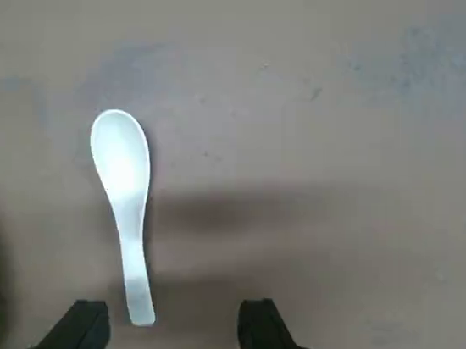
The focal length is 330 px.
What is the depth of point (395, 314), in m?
0.233
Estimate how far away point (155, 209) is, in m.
0.223
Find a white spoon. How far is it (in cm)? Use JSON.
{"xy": [120, 152], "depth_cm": 21.3}
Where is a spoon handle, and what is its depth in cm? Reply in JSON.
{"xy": [135, 273], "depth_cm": 22.5}
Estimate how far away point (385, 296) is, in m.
0.231
